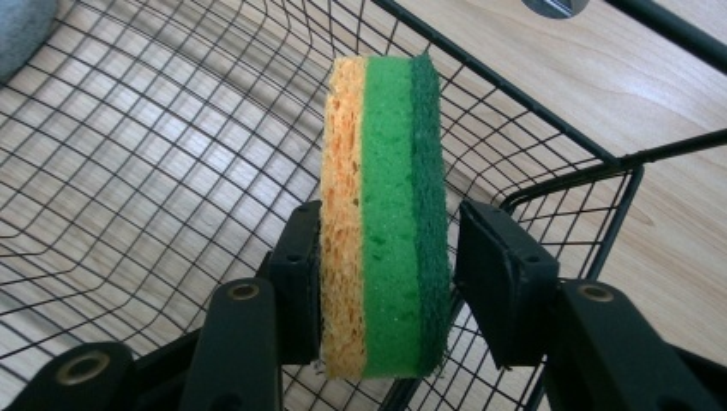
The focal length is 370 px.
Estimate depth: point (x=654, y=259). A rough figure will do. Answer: 19 centimeters
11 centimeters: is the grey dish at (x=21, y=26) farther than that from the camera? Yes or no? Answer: yes
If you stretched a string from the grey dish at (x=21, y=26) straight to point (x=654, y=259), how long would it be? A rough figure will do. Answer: 32 centimeters
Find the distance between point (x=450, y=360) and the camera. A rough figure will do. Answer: 17 centimeters
